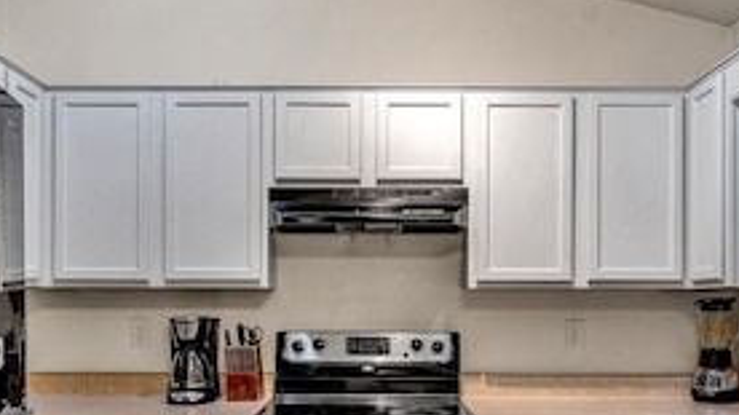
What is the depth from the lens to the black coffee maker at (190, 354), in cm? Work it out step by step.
Opposite edges: (193, 315), (193, 404)
Physical size parallel to the image plane ≈ 35.3 cm
Apparent size = 404 - 315 = 89 px
Focal length ≈ 810 px
Distance from the camera = focal length · physical size / apparent size = 810 · 35.3 / 89 = 321.3 cm
